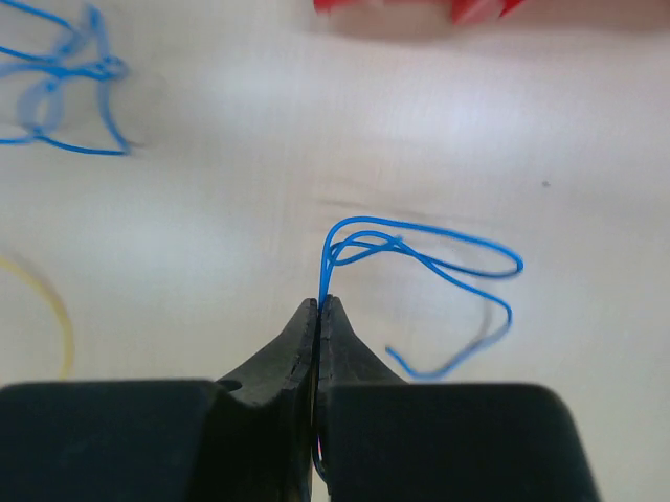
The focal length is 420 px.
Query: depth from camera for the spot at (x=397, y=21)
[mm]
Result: Along the camera's viewing axis, the spot at (x=397, y=21) is 167 mm out.
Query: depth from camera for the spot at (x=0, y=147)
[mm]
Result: Along the camera's viewing axis, the spot at (x=0, y=147) is 184 mm out.
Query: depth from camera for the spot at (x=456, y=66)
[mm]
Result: Along the camera's viewing axis, the spot at (x=456, y=66) is 171 mm out.
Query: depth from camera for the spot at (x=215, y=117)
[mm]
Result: Along the camera's viewing axis, the spot at (x=215, y=117) is 179 mm out.
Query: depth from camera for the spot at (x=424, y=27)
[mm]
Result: Along the camera's viewing axis, the spot at (x=424, y=27) is 167 mm out.
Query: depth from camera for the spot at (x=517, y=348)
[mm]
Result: Along the camera's viewing axis, the spot at (x=517, y=348) is 207 mm out.
